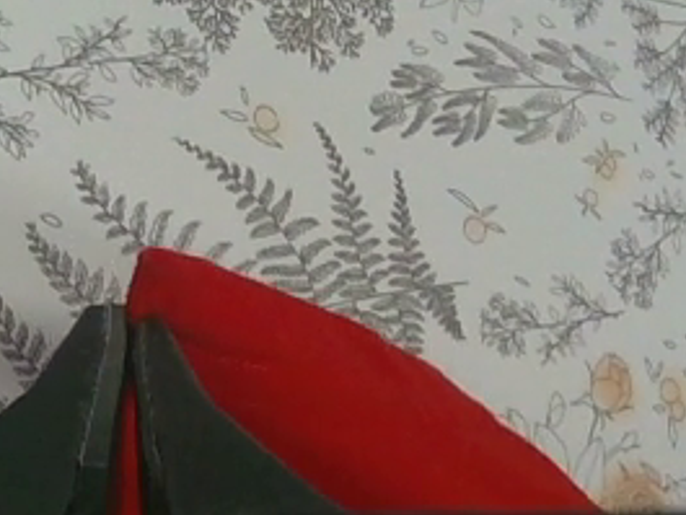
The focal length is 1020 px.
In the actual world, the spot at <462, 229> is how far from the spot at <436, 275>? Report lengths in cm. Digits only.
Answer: 1.8
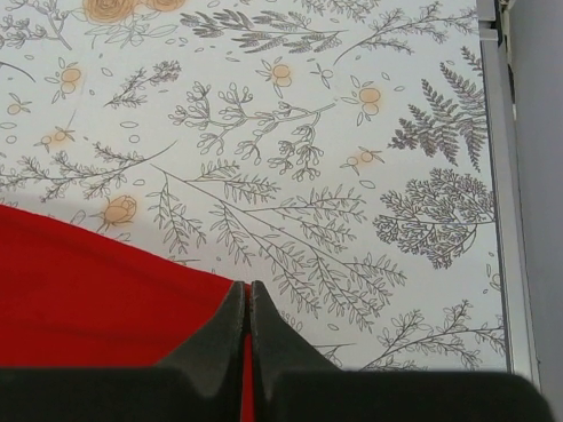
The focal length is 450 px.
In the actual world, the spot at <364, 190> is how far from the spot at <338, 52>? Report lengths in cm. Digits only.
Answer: 9.9
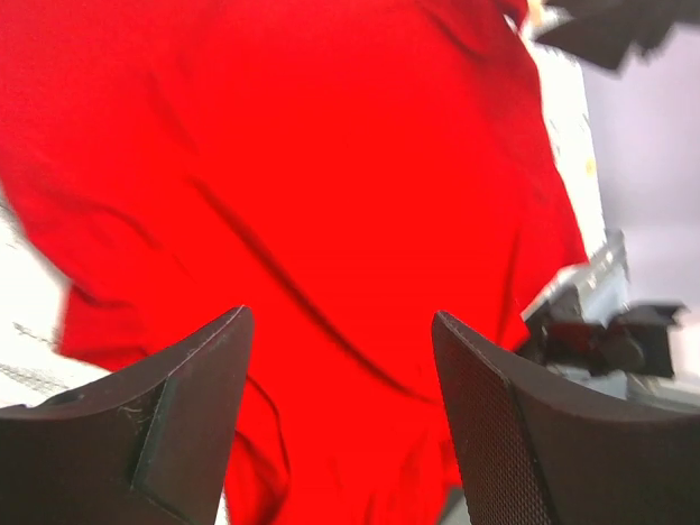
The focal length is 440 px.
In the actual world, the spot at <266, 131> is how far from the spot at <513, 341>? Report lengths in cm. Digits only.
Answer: 36.0
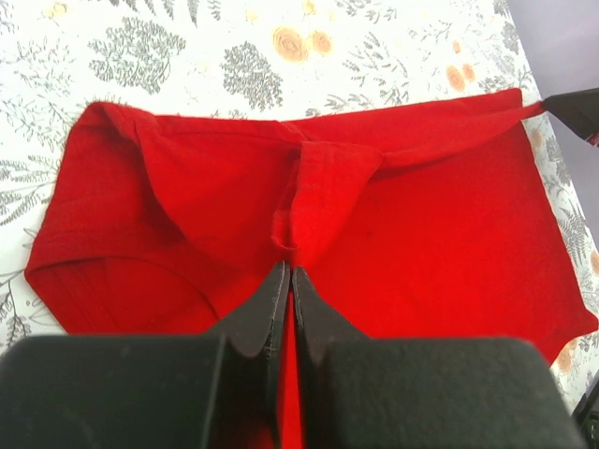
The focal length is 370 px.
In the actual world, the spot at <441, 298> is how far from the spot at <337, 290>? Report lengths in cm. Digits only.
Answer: 13.6
